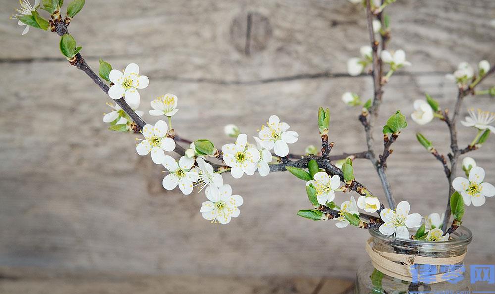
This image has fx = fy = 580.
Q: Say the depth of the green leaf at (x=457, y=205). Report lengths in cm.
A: Roughly 33.2 cm from the viewpoint.
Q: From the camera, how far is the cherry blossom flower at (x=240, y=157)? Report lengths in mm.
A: Estimated at 319 mm.
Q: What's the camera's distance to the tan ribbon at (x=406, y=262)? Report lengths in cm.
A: It's roughly 33.2 cm from the lens.
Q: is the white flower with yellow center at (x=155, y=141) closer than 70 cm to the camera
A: yes
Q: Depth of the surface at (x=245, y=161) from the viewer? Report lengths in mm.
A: Close to 317 mm.
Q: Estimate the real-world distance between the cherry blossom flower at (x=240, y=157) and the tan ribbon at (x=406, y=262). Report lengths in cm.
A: Around 11.4 cm, point to point.
